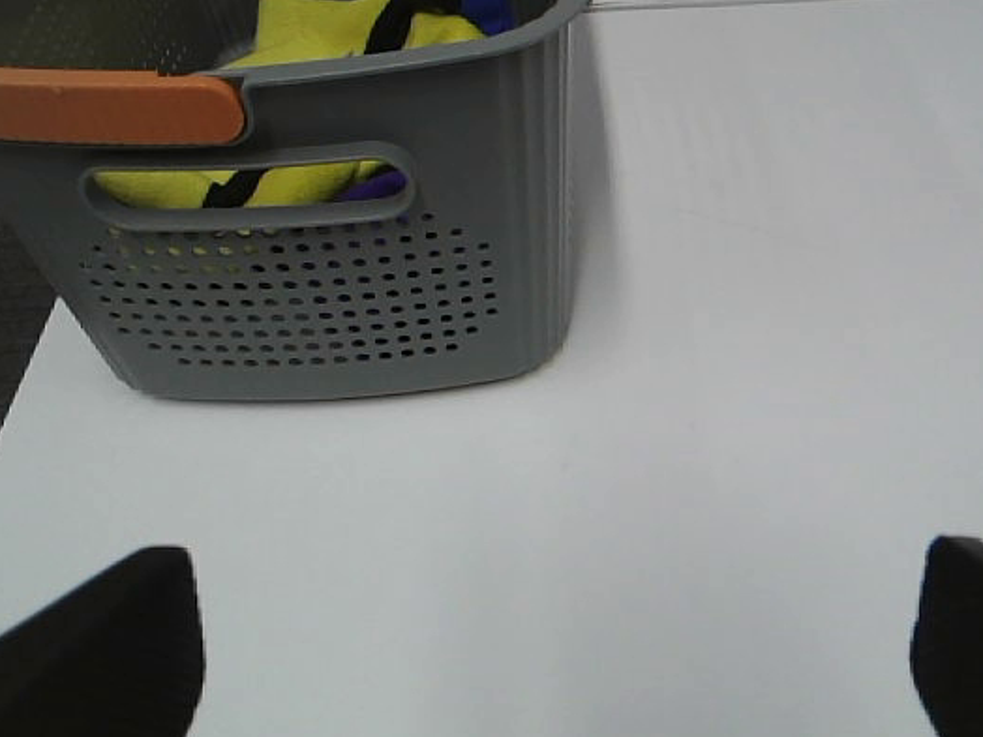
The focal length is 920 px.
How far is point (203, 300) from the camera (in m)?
0.377
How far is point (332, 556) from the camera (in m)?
0.387
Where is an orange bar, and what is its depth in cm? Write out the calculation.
Location: (100, 107)
Endpoints: (100, 145), (102, 72)
Size in the image = √((102 - 100)² + (145 - 72)²) = 73 px
Real size ≈ 2.3 cm
Depth = focal length × real size / size in the image = 920 × 2.3 / 73 = 29.0 cm
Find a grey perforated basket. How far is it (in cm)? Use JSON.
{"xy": [336, 272], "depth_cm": 36.6}
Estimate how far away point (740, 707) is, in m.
0.341
